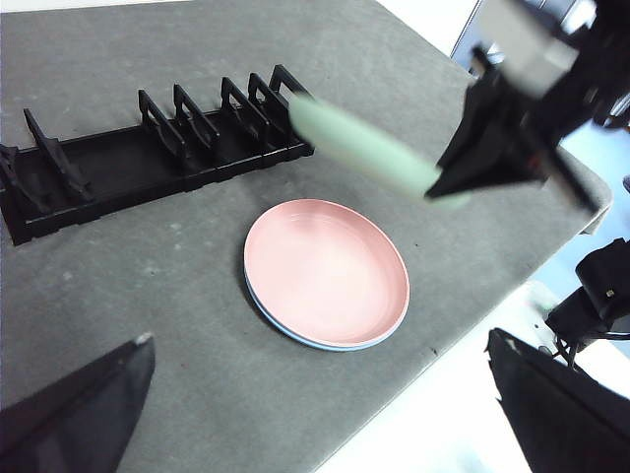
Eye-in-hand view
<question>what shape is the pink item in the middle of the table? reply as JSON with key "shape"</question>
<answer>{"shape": "round"}</answer>
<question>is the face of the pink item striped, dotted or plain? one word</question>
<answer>Plain</answer>
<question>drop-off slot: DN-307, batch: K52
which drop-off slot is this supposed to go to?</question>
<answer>Slot DN-307</answer>
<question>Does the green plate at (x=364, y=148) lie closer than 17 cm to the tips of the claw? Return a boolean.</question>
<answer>False</answer>
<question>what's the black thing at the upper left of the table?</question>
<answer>It's a rack with upright dividers.</answer>
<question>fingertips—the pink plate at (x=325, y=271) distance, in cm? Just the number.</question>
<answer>42.0</answer>
